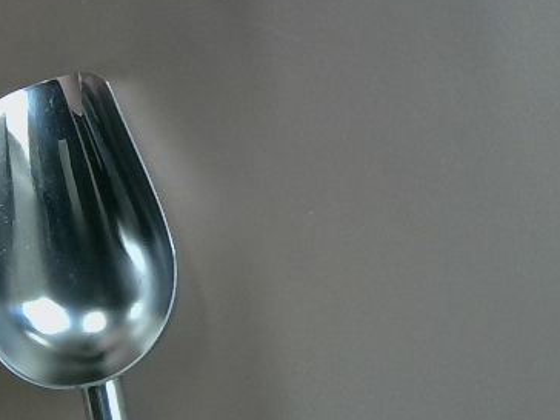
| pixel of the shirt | No shirt in this image |
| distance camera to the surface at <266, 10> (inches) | 13.3 |
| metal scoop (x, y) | <70, 254> |
